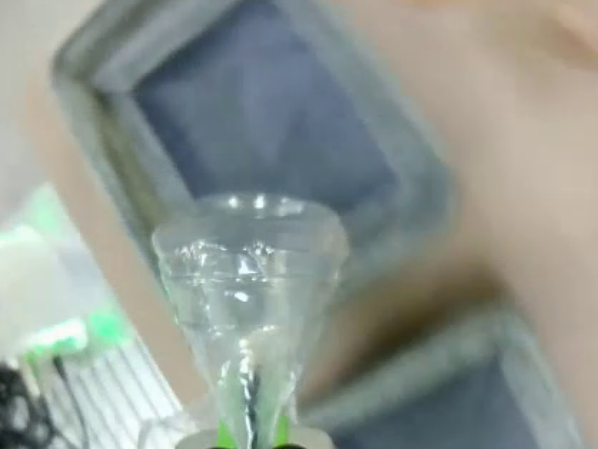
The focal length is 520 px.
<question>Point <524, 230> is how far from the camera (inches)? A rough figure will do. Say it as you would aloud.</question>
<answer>Fifteen inches.</answer>
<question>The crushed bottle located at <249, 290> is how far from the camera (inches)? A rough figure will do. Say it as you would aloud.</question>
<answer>Five inches.</answer>
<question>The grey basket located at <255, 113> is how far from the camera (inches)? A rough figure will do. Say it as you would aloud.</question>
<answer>Seventeen inches.</answer>
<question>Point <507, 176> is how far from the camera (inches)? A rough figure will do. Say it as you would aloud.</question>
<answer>Fifteen inches.</answer>
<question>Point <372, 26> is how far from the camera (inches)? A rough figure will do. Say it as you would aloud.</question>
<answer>Sixteen inches.</answer>
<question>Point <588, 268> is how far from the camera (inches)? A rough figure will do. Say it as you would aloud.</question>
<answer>Fifteen inches.</answer>
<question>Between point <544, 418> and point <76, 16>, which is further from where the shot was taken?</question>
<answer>Point <76, 16>.</answer>
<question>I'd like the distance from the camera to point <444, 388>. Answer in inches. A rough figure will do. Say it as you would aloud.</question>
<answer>Sixteen inches.</answer>
